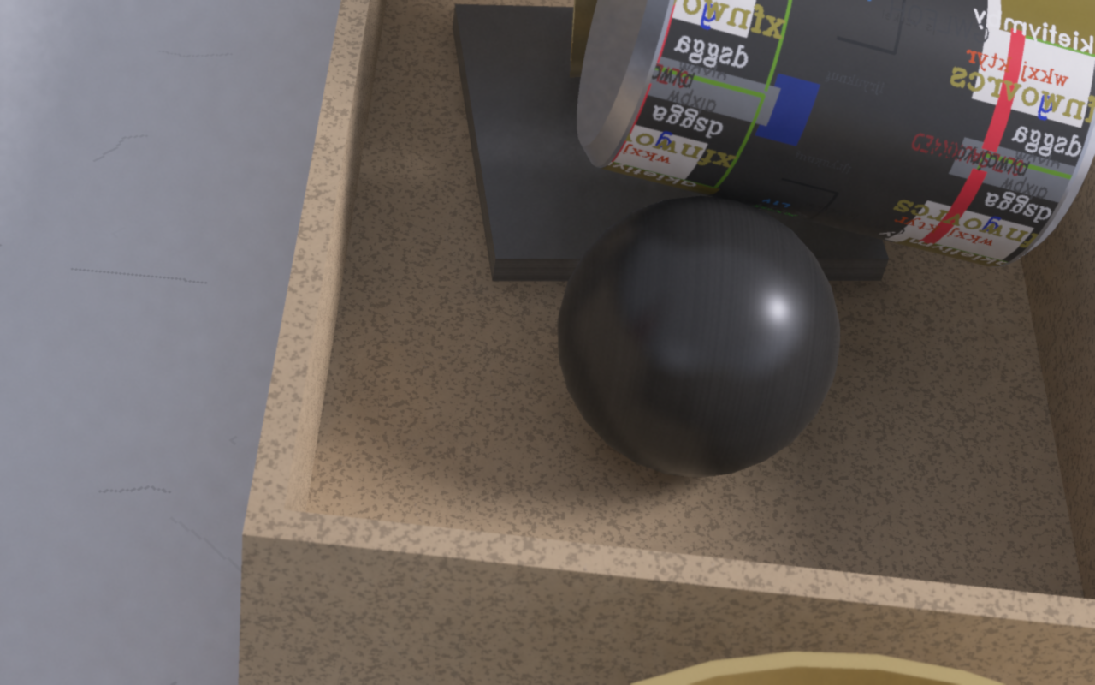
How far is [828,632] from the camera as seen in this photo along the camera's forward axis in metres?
0.374

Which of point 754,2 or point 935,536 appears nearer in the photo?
point 754,2

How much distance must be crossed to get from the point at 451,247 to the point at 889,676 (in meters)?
0.223

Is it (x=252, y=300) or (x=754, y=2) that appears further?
(x=252, y=300)

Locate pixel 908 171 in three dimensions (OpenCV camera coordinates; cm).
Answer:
(8.2, -3.9, 44.3)

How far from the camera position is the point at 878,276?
53.3 centimetres

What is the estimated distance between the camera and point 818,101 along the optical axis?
1.419ft

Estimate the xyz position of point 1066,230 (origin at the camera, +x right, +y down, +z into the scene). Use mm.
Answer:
(136, -29, 512)

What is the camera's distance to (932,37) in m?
0.434

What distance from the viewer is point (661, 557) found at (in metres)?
0.367

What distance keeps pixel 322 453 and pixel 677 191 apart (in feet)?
0.433

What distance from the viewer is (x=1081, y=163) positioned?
44.3 cm

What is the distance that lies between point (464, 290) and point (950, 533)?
0.139 meters

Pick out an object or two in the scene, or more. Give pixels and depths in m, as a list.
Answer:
- ball (698,336): 0.430 m

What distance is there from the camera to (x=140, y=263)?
50.7 cm

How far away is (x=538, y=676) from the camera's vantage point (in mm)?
388

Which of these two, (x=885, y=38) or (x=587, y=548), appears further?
(x=885, y=38)

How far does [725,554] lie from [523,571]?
10.9 cm
